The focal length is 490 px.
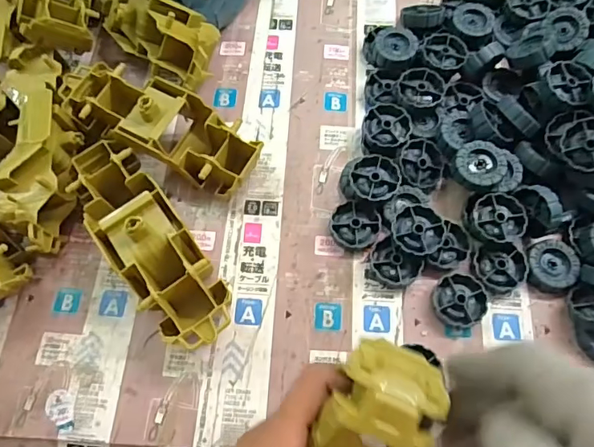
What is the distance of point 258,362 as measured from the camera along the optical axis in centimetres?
35.4

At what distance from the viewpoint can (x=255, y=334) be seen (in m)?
0.362

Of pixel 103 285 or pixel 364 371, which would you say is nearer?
pixel 364 371

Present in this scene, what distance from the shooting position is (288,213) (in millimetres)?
396

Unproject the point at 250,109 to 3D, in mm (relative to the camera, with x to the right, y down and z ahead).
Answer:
(-42, -101, 433)

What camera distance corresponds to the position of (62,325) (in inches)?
14.59

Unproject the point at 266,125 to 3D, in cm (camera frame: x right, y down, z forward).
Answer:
(-2.7, -8.6, 42.7)

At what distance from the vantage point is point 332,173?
16.09 inches

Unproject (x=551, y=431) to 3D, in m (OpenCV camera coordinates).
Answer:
(0.122, 0.099, 0.234)

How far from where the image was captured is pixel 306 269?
379 mm

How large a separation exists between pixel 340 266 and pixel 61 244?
22.3cm

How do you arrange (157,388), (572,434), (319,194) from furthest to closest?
(319,194)
(157,388)
(572,434)

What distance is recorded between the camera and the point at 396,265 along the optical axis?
367 mm

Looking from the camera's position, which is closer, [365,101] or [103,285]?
[103,285]

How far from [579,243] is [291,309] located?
226mm

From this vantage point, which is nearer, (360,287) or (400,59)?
(360,287)

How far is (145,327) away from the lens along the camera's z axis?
36.6 centimetres

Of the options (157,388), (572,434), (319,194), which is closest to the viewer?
(572,434)

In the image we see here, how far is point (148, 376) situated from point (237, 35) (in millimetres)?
316

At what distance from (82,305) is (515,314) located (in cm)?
32.9

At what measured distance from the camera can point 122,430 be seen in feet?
1.118

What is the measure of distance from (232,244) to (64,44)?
0.224 metres

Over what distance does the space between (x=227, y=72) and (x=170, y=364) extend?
0.853ft
